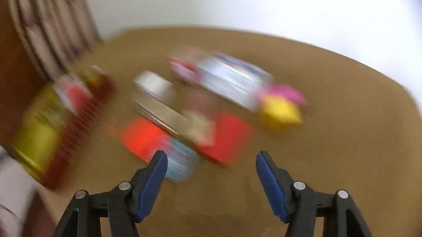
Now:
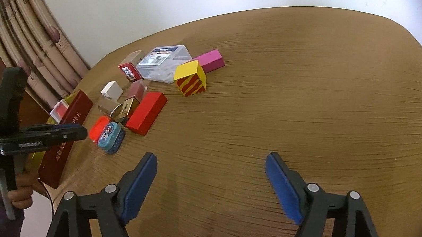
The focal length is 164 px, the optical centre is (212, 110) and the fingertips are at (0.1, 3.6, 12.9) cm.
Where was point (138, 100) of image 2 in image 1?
[211, 119]
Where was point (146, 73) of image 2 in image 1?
[215, 85]
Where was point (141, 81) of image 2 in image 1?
[202, 90]
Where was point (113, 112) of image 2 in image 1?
[176, 127]
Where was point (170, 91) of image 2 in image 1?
[247, 118]
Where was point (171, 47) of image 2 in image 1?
[244, 64]
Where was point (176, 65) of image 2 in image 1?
[255, 90]
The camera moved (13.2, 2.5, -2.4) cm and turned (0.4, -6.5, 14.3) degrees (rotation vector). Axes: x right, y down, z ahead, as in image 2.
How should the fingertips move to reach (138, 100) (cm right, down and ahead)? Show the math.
In image 1: (211, 119)
Lens distortion: small
Corrected for the turn = (211, 119) rotated by (-0.4, 6.5, -14.3) degrees = (232, 118)
Parallax in x = 232 − 138 = 94 px
Pixels from centre = 232 − 212 = 20 px
Depth = (focal length × move right − pixels from centre × move ahead) / parallax = (164 × 13.2 − 20 × (-2.4)) / 94 = (2164.8 − (-48)) / 94 = 2212.8 / 94 = 23.5 cm
Right of the camera ≈ -11.3 cm
Down from the camera ≈ -1.6 cm
Offset = (right, down, depth) − fingertips = (-11.3, -1.6, 23.5) − (0.1, 3.6, 12.9) = (-11.4, -5.2, 10.6) cm
Is that point where the fingertips would close? no
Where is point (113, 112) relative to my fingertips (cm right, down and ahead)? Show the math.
In image 1: (176, 127)
Lens distortion: too large to triangulate
Depth ≈ 21.6 cm
Right of the camera ≈ -15.0 cm
Down from the camera ≈ 0.3 cm
Offset = (right, down, depth) − fingertips = (-15.0, 0.3, 21.6) − (0.1, 3.6, 12.9) = (-15.1, -3.3, 8.7) cm
Is that point where the fingertips would close? no
